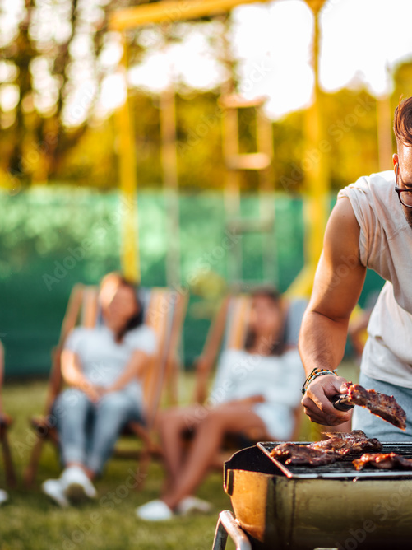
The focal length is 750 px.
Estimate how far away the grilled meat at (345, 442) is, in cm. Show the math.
Edge pixels: (307, 445), (379, 441)
Actual span ≈ 21.8 cm
Span in pixels = √((379 − 307)² + (445 − 441)²) = 72 px
Depth = focal length × actual span ÷ span in pixels = 750 × 21.8 ÷ 72 = 227.1 cm
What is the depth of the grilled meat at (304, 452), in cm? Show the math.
Edge pixels: (269, 454), (339, 456)
Actual span ≈ 20.2 cm
Span in pixels = √((339 − 269)² + (456 − 454)²) = 70 px
Depth = focal length × actual span ÷ span in pixels = 750 × 20.2 ÷ 70 = 216.4 cm
